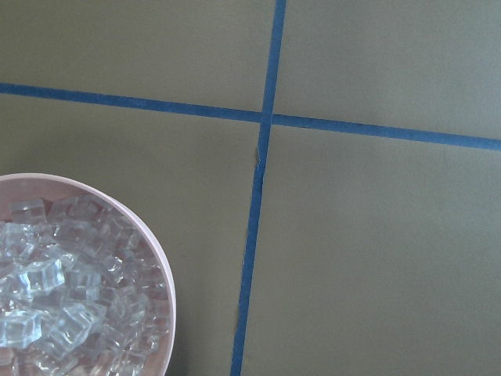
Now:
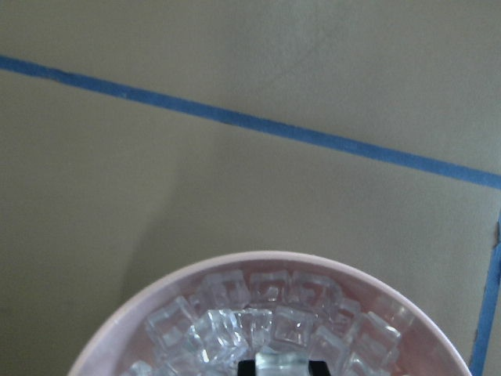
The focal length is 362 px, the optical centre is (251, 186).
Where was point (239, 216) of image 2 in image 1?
[63, 166]
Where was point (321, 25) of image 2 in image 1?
[108, 13]
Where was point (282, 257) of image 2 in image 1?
[22, 176]
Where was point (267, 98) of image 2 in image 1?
[74, 75]
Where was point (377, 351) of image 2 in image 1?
[132, 240]
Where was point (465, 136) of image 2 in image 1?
[226, 85]
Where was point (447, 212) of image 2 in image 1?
[217, 144]
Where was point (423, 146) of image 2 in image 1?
[195, 97]
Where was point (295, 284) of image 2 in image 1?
[78, 203]
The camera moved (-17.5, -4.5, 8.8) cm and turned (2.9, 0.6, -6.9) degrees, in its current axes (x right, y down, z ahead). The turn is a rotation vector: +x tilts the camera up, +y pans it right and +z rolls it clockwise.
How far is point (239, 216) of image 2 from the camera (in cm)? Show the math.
In image 1: (63, 166)
Lens distortion: small
With the camera's turn undone = (63, 166) rotated by (-2.9, -0.6, 6.9) degrees = (61, 162)
Parallax in x = 61 - 239 = -178 px
Pixels from centre = 61 - 251 = -190 px
Depth = (focal length × move right - pixels from centre × move ahead) / parallax = (362 × (-17.5) - (-190) × 8.8) / (-178) = (-6335 - (-1672)) / (-178) = -4663 / (-178) = 26.2 cm
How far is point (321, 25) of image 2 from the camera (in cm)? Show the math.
In image 1: (108, 13)
Lens distortion: small
With the camera's turn undone = (108, 13) rotated by (-2.9, -0.6, 6.9) degrees = (127, 19)
Parallax in x = 127 - 321 = -194 px
Pixels from centre = 127 - 251 = -124 px
Depth = (focal length × move right - pixels from centre × move ahead) / parallax = (362 × (-17.5) - (-124) × 8.8) / (-194) = (-6335 - (-1091.2)) / (-194) = -5243.8 / (-194) = 27.0 cm
